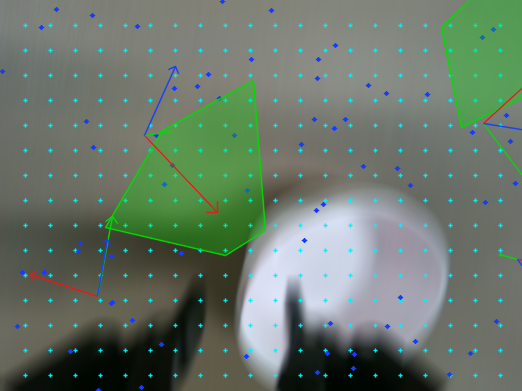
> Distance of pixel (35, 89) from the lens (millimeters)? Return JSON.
{"answer_mm": 151}
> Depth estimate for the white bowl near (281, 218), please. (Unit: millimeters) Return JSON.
{"answer_mm": 164}
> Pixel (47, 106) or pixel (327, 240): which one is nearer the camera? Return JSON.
{"answer": "pixel (47, 106)"}
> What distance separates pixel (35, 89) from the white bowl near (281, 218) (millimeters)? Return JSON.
{"answer_mm": 135}
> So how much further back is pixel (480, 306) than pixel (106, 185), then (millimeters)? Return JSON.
{"answer_mm": 78}
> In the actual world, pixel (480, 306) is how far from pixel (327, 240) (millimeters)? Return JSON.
{"answer_mm": 155}
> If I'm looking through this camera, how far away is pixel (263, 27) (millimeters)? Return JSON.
{"answer_mm": 161}
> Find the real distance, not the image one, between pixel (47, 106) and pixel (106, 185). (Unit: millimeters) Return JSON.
{"answer_mm": 47}
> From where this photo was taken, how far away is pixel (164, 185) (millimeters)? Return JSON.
{"answer_mm": 177}
